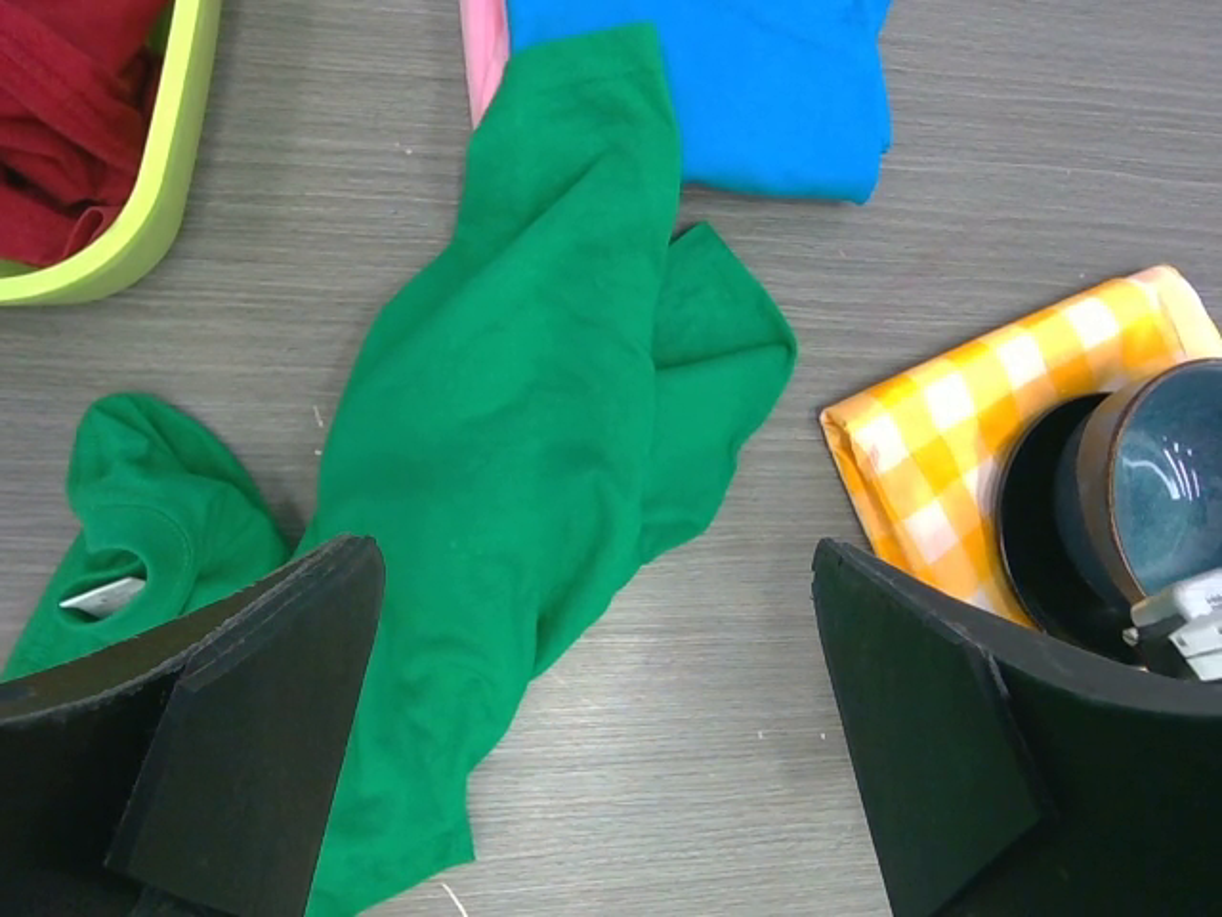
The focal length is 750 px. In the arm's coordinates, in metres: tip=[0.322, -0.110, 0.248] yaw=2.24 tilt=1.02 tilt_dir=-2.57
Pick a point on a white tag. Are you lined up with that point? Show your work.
White tag: at (100, 602)
Spot straight below the gripper: (531, 561)
Error right in the image ≈ -0.169 m
Error up in the image ≈ -0.017 m
Image right, in the arm's axes = (cos(yaw), sin(yaw)) = (cos(2.24), sin(2.24)) = (-0.620, 0.784)
Image up, in the arm's axes = (-sin(yaw), cos(yaw)) = (-0.784, -0.620)
Move = error right × image right + error up × image up = -0.169 × (-0.620, 0.784) + (-0.017) × (-0.784, -0.620) = (0.118, -0.122) m
New position = tip + move = (0.322, -0.110) + (0.118, -0.122) = (0.440, -0.232) m
Distance to move = √(0.118² + (-0.122)²) = 0.170 m
Lined up (within 0.02 m)? 0.170 ≥ 0.02, so no
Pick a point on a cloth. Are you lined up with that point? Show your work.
Cloth: at (919, 444)
Spot straight below the gripper: (531, 561)
Error right in the image ≈ 0.203 m
Error up in the image ≈ 0.060 m
Image right, in the arm's axes = (cos(yaw), sin(yaw)) = (cos(2.24), sin(2.24)) = (-0.620, 0.784)
Image up, in the arm's axes = (-sin(yaw), cos(yaw)) = (-0.784, -0.620)
Move = error right × image right + error up × image up = 0.203 × (-0.620, 0.784) + 0.060 × (-0.784, -0.620) = (-0.173, 0.122) m
New position = tip + move = (0.322, -0.110) + (-0.173, 0.122) = (0.149, 0.012) m
Distance to move = √((-0.173)² + 0.122²) = 0.212 m
Lined up (within 0.02 m)? 0.212 ≥ 0.02, so no
